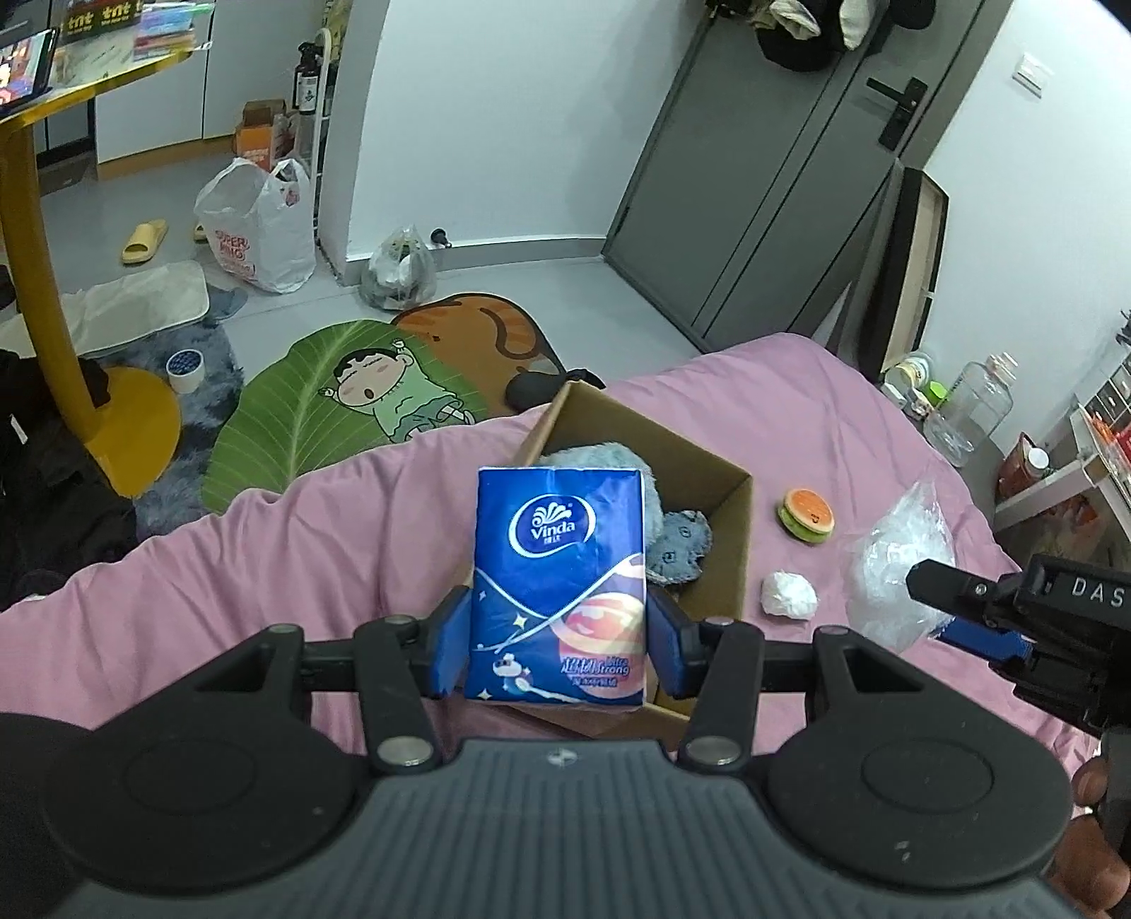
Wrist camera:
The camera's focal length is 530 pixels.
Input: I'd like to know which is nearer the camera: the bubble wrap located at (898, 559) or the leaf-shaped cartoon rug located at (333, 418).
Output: the bubble wrap
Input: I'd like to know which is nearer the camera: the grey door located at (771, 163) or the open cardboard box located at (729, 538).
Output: the open cardboard box
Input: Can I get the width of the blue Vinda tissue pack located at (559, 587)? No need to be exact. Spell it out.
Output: forty-six millimetres
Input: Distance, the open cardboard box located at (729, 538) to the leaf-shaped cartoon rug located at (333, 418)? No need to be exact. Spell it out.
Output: eight hundred twenty-eight millimetres
